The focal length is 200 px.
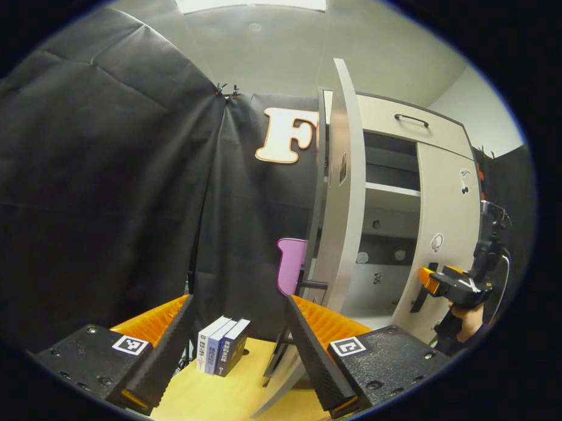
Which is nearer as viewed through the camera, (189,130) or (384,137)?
(384,137)

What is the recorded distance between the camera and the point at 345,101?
0.17 meters

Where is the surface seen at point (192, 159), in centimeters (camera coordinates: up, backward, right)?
(18.8, -55.4, -27.3)

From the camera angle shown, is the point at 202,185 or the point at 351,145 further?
the point at 202,185

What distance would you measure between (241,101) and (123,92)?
63.1cm

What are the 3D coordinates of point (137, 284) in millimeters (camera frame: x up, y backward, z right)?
(-229, -379, -366)

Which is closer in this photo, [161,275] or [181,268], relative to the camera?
[161,275]

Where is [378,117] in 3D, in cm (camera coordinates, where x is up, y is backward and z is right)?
(26.5, -40.5, 26.6)

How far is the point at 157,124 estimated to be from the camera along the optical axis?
38.0 cm

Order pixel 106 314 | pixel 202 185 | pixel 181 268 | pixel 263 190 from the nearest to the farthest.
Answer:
pixel 106 314, pixel 181 268, pixel 202 185, pixel 263 190

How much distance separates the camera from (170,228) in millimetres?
492

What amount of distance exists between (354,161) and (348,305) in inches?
25.21

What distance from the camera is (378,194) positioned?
1.511 feet

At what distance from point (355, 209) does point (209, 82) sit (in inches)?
32.07

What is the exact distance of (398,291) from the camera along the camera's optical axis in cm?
57.8

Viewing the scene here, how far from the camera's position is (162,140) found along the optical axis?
0.41 m

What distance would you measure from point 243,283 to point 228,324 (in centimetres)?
19.9

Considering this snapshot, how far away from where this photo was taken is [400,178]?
0.64 metres

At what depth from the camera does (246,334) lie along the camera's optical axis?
1.848 ft

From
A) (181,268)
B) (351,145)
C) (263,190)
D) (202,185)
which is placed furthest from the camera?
(263,190)

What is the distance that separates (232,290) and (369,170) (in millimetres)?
731

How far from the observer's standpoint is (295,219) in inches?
27.77

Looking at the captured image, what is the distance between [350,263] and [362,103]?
0.48m
